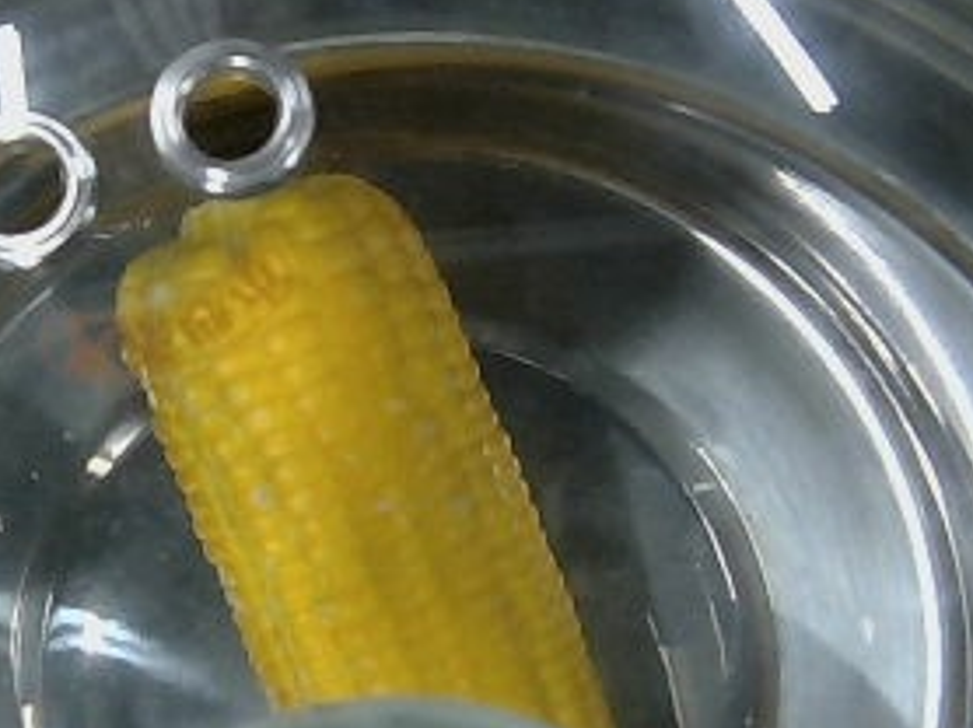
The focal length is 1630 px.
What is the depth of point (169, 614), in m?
0.292
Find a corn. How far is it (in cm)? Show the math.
Pixel: (341, 453)
Opposite edges: (215, 559), (507, 440)
Span in pixels = sqrt((507 - 215)^2 + (559 - 440)^2) = 315 px
Actual span ≈ 4.7 cm
Depth = focal length * actual span / span in pixels = 1630 * 4.7 / 315 = 24.3 cm
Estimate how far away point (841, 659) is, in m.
0.271
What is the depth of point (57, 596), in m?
0.287
